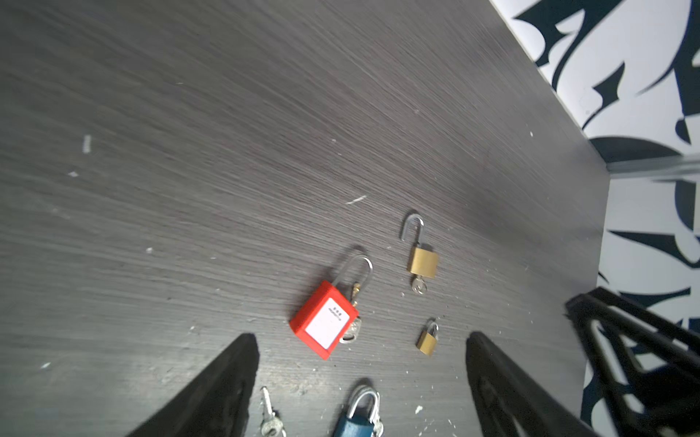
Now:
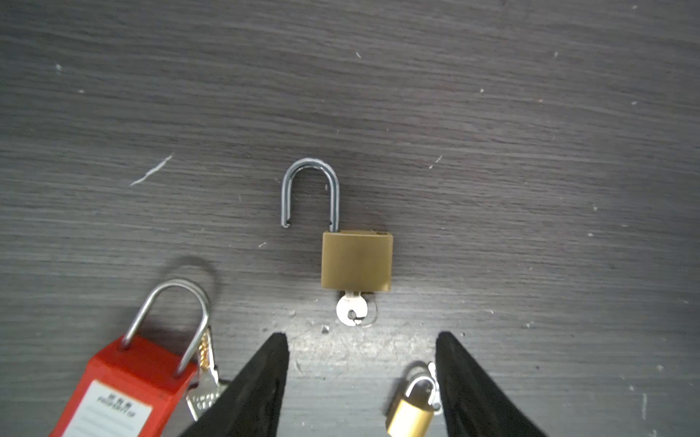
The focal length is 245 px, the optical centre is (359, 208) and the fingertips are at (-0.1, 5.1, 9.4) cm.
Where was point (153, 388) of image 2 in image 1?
[350, 307]
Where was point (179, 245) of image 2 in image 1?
[357, 238]
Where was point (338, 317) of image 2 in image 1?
[411, 289]
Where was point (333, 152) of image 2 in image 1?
[421, 214]
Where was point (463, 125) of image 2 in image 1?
[459, 216]
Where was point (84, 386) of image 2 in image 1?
[324, 300]
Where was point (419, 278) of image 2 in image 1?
[437, 276]
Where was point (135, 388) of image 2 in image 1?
[345, 304]
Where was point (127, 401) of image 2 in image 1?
[340, 312]
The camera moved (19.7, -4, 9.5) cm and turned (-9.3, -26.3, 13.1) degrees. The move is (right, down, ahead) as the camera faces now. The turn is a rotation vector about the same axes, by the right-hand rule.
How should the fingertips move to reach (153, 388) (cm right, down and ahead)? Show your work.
Same point in image 1: (350, 307)
Lens distortion: small
Corrected for the turn = (350, 307) rotated by (9.3, 26.3, -13.1) degrees = (486, 257)
Shift in x = 486 - 153 = 333 px
Pixels from centre = 486 - 359 = 127 px
Depth = (focal length × move right - pixels from centre × move ahead) / shift = (245 × 19.7 - 127 × 9.5) / 333 = (4826.5 - 1206.5) / 333 = 3620 / 333 = 10.9 cm
Right of the camera ≈ -9.2 cm
Down from the camera ≈ 7.5 cm
From the fingertips = (right, down, depth) - fingertips = (-9.2, 7.5, 10.9) - (-0.1, 5.1, 9.4) = (-9.1, 2.4, 1.5) cm
Between the fingers? no
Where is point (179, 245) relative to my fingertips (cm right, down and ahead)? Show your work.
Same point in image 1: (357, 238)
Lens distortion: small
Corrected for the turn = (357, 238) rotated by (9.3, 26.3, -13.1) degrees = (480, 184)
Shift in x = 480 - 179 = 301 px
Pixels from centre = 480 - 359 = 121 px
Depth = (focal length × move right - pixels from centre × move ahead) / shift = (245 × 19.7 - 121 × 9.5) / 301 = (4826.5 - 1149.5) / 301 = 3677 / 301 = 12.2 cm
Right of the camera = (x - centre x) × depth / focal length = (179 - 359) × 12.2 / 245 = -9.0 cm
Down from the camera = (y - centre y) × depth / focal length = (245 - 208) × 12.2 / 245 = 1.8 cm
From the fingertips = (right, down, depth) - fingertips = (-9.0, 1.8, 12.2) - (-0.1, 5.1, 9.4) = (-8.9, -3.3, 2.8) cm
Between the fingers? no
